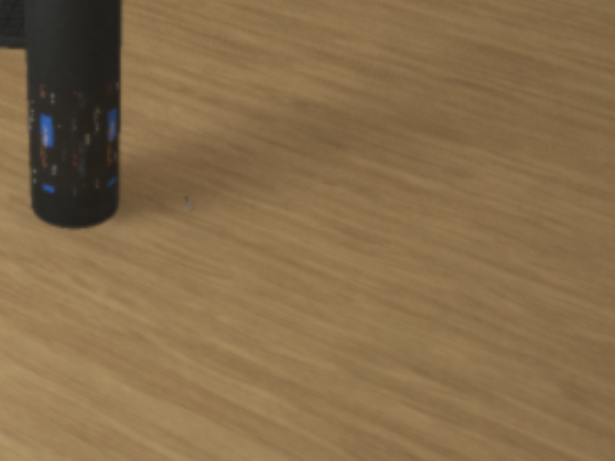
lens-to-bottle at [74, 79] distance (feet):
3.6
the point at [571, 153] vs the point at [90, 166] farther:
point at [571, 153]
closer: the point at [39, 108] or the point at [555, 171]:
point at [39, 108]
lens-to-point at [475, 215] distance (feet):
4.2
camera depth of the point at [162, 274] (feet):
3.8
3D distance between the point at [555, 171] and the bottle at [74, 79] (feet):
1.7
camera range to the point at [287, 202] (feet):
4.2
